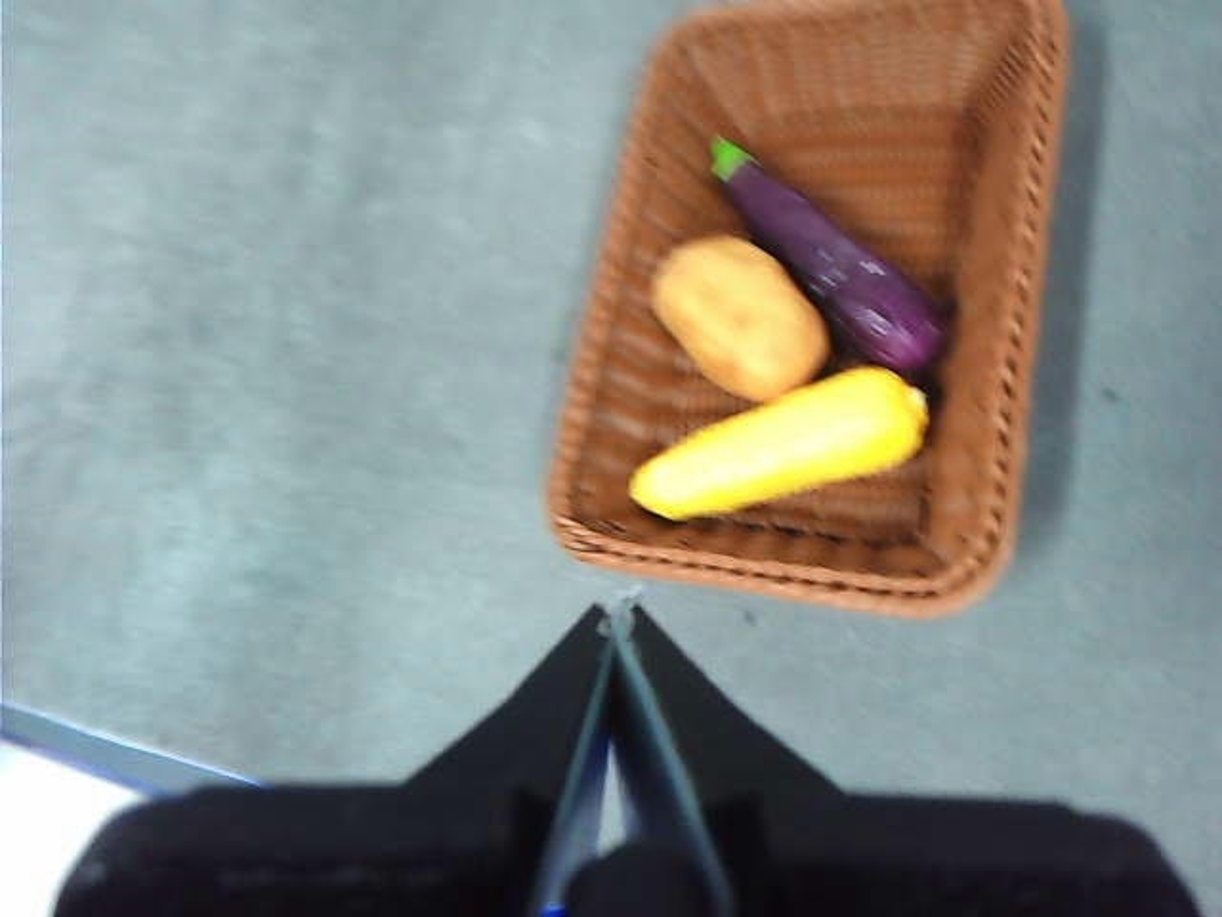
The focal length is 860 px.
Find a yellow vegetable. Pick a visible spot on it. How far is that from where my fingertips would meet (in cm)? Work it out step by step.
Where the fingertips would meet: at (625, 621), depth ~ 13.4 cm
Yellow vegetable: at (785, 444), depth ~ 37.1 cm
Forward = object depth - fingertip depth = 37.1 - 13.4 = 23.7 cm
Right of the fingertips ~ 6.9 cm
Down from the fingertips ~ -3.1 cm
Straight-line distance = sqrt(forward**2 + right**2 + down**2) = sqrt(23.7**2 + 6.9**2 + (-3.1)**2) = 24.9 cm
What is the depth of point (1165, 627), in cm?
34.7
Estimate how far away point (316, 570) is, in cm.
49.4
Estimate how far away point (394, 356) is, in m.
0.519
